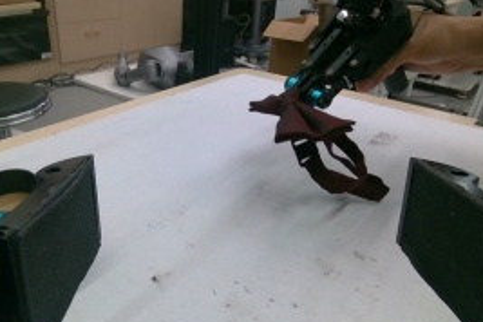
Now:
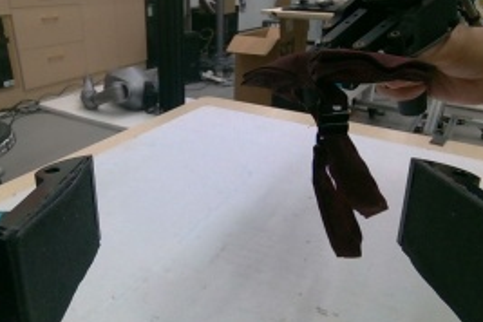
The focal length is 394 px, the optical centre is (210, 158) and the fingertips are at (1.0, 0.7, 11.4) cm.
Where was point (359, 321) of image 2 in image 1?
[397, 267]
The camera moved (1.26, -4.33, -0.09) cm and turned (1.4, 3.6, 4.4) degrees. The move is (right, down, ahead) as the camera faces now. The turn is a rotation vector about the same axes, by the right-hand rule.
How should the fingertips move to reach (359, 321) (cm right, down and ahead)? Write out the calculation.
Match in image 1: (397, 267)
Lens distortion: small
With the camera's turn undone = (397, 267) rotated by (-1.4, -3.6, -4.4) degrees = (377, 261)
Disparity in y = 261 - 321 = -60 px
Pixels from centre = 261 - 158 = 103 px
Depth = (focal length * move down - pixels from centre * move ahead) / disparity = (394 * (-4.33) - 103 * (-0.09)) / (-60) = (-1706.02 - (-9.27)) / (-60) = -1696.75 / (-60) = 28.3 cm
Right of the camera = (x - centre x) * depth / focal length = (359 - 210) * 28.3 / 394 = 10.7 cm
Down from the camera = (y - centre y) * depth / focal length = (321 - 158) * 28.3 / 394 = 11.7 cm
From the fingertips = (right, down, depth) - fingertips = (10.7, 11.7, 28.3) - (1.0, 0.7, 11.4) = (9.7, 11.0, 16.9) cm
Would closing now pinch that exact spot? no
